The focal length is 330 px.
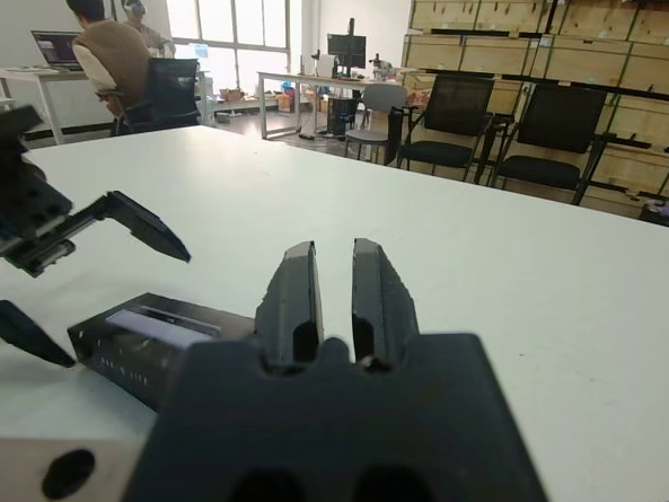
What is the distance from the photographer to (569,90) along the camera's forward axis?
2.131 meters

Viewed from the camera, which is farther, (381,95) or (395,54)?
(395,54)

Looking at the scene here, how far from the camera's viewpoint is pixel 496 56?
255.9 centimetres

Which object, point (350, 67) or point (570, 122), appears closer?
point (570, 122)

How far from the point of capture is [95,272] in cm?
30.2

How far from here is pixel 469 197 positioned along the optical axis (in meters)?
0.568

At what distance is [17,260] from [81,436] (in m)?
0.123

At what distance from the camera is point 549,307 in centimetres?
30.3

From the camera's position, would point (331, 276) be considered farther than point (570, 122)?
No

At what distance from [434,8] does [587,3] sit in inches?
43.43

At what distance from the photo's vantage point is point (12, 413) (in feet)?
0.583

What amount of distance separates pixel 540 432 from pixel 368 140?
251.0 cm

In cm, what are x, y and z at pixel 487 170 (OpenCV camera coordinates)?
(114.7, -59.8, 250.2)

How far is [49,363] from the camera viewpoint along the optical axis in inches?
8.28

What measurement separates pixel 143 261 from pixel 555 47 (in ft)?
9.544

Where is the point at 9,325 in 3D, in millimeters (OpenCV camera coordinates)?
(-187, 43, 191)

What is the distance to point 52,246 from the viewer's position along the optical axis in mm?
227
